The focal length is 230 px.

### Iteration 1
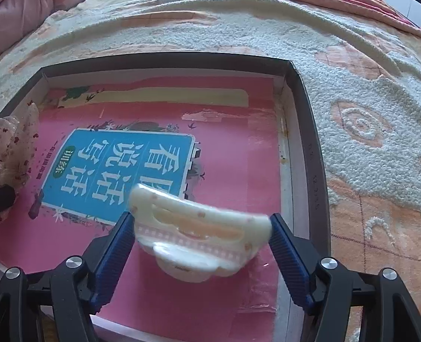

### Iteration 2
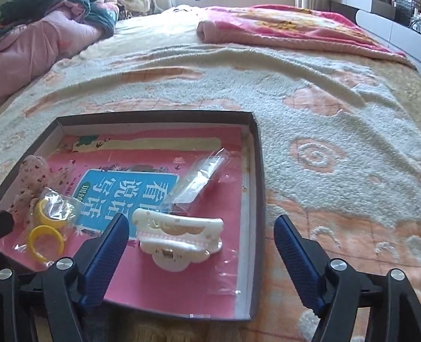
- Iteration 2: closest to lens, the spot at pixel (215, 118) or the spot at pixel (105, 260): The spot at pixel (105, 260)
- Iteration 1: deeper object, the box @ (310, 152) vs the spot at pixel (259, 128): The spot at pixel (259, 128)
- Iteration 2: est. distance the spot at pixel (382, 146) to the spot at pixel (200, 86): 32.7 cm
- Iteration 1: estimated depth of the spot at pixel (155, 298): 11.6 cm
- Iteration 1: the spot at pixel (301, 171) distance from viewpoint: 14.5 cm
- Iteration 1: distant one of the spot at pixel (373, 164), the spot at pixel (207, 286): The spot at pixel (373, 164)
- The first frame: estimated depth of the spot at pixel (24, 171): 14.2 cm
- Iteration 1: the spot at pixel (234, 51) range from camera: 27.3 cm
